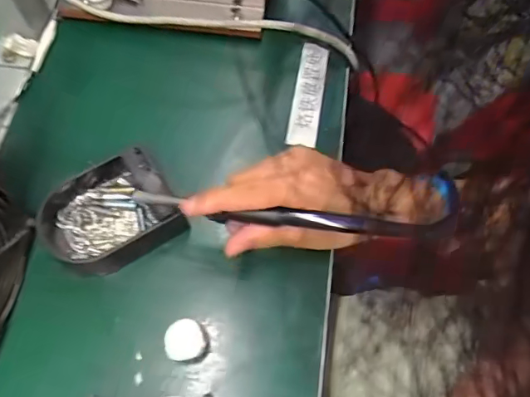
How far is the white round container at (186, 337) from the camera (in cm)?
34.6
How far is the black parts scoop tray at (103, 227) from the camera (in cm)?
38.9
